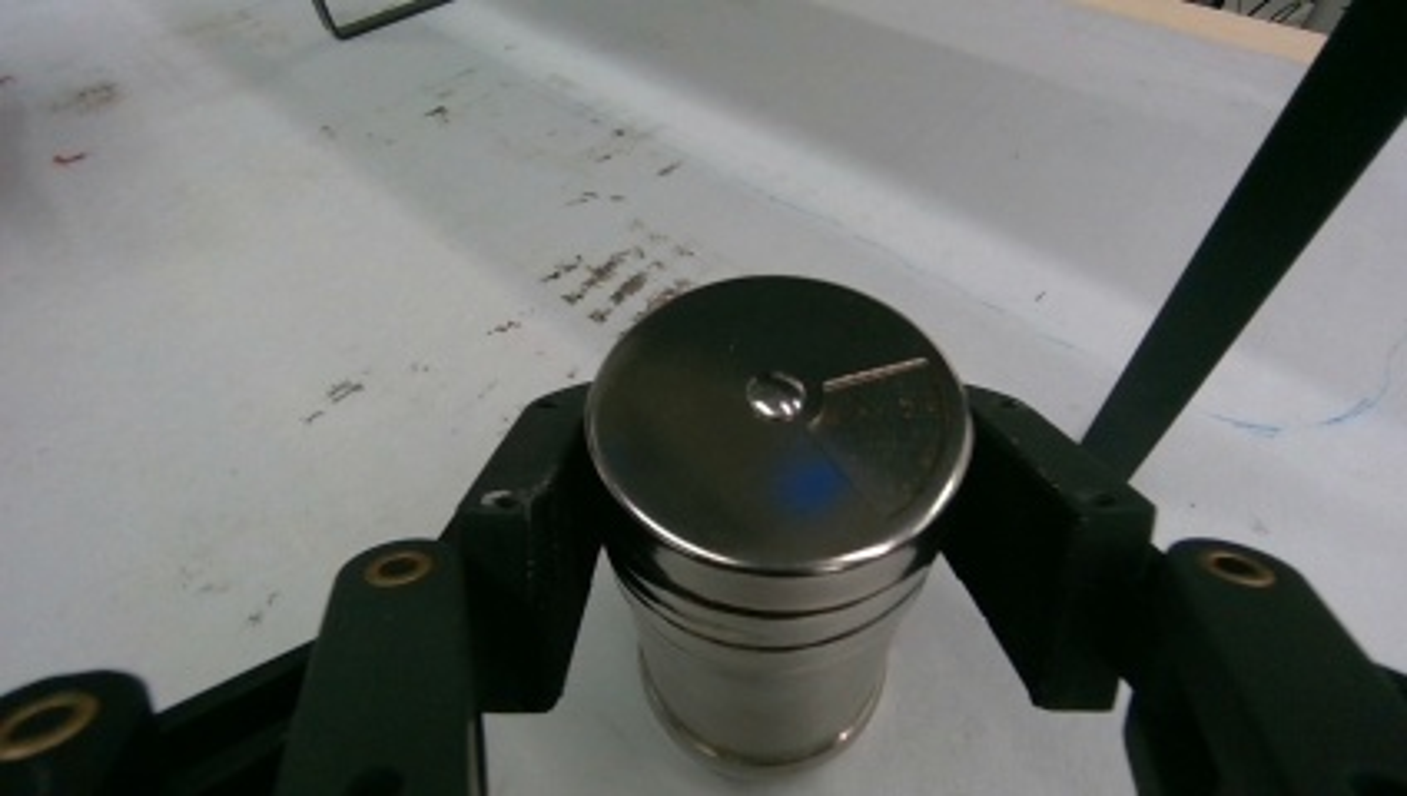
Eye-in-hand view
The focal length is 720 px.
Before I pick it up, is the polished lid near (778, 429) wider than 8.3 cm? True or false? false
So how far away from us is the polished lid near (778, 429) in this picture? 7.7 cm
